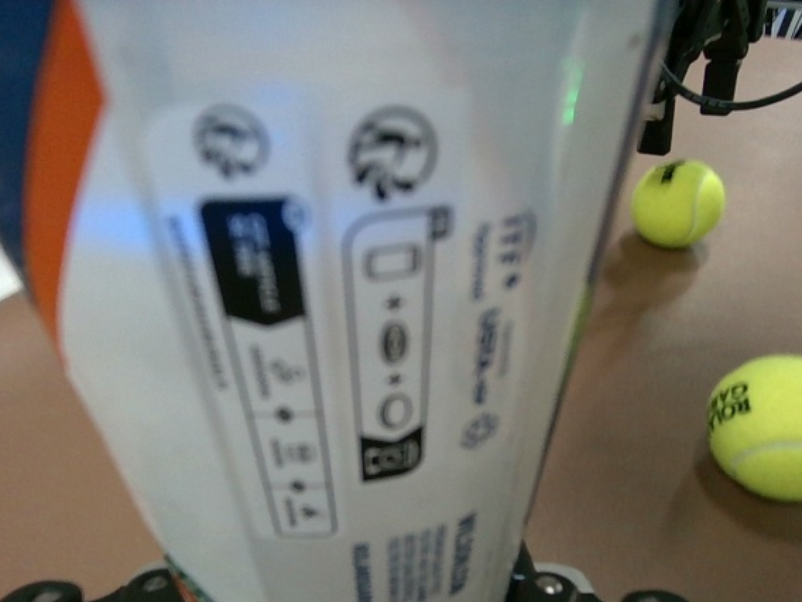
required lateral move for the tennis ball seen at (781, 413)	right
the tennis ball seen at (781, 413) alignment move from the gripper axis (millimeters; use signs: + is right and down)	(179, -24)
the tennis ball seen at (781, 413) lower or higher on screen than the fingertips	higher
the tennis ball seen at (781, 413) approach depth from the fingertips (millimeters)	84
